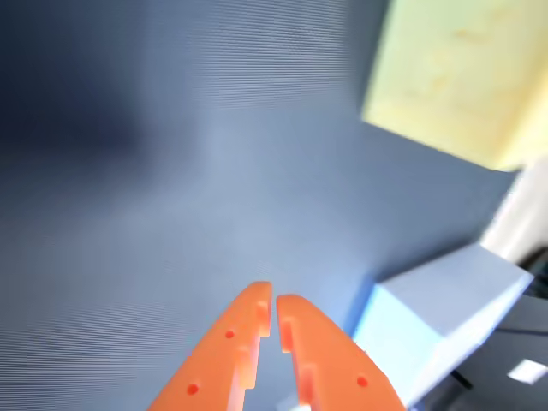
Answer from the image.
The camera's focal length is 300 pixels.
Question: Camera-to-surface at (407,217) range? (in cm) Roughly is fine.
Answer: 30

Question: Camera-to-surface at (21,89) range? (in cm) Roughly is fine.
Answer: 10

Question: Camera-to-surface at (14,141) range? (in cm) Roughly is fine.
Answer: 11

